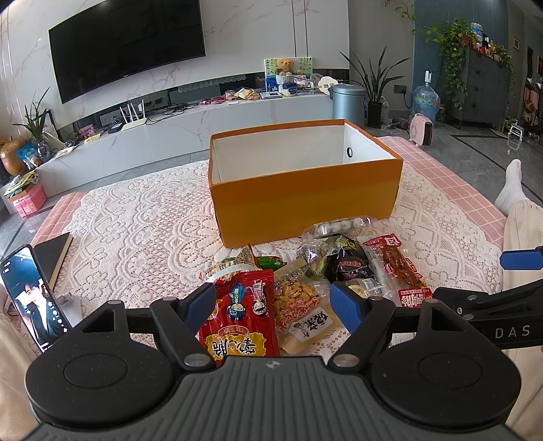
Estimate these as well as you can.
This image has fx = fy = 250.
Between the open orange box at x=305, y=204 and the point at x=265, y=277, which is nearer the lens? (Use unknown if it's out of view.) Answer: point at x=265, y=277
